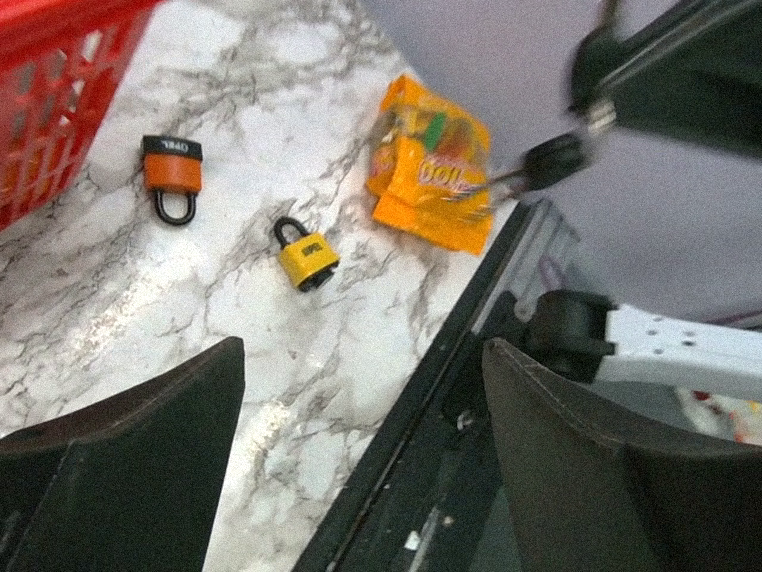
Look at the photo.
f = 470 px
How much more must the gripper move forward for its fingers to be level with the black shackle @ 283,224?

0.241m

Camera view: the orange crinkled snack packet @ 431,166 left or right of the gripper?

right

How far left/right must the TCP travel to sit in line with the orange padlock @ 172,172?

left by 0.164m

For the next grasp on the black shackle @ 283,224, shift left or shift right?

left

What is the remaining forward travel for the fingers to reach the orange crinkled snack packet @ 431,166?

0.341m

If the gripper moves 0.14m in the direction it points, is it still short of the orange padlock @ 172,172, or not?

yes

